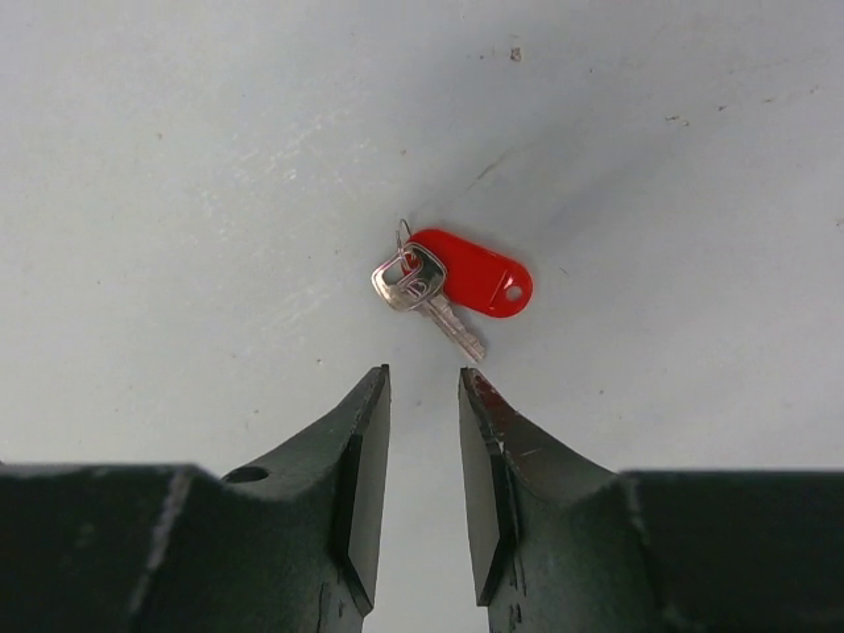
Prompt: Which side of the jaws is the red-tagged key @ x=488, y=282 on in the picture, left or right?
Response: right

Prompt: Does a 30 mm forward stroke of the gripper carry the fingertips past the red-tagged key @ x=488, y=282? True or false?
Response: false

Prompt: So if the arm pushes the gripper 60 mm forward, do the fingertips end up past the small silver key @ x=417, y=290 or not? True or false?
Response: true

